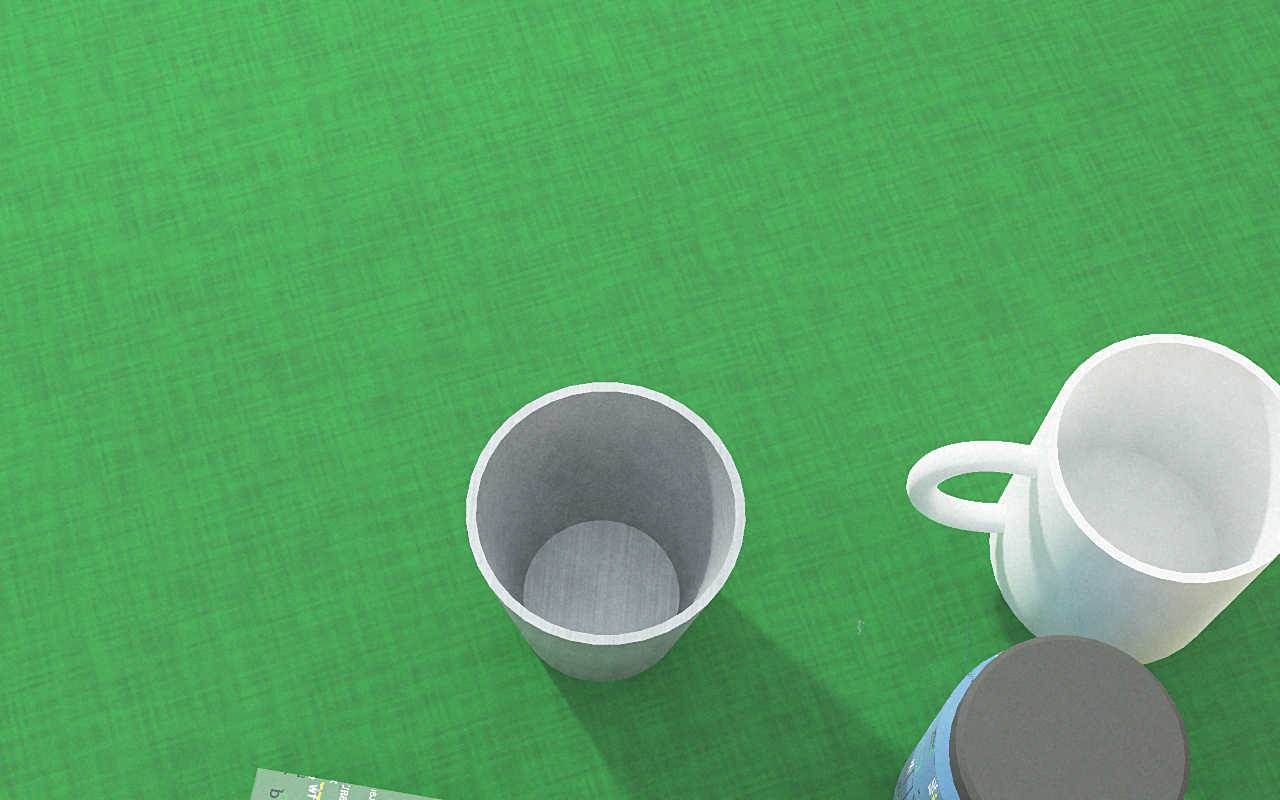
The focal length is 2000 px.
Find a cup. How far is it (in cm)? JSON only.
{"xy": [605, 525], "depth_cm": 69.7}
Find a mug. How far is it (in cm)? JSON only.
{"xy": [1142, 483], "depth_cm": 71.0}
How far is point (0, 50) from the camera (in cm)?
77.0
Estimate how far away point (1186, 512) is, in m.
0.706
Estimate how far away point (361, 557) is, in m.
0.693
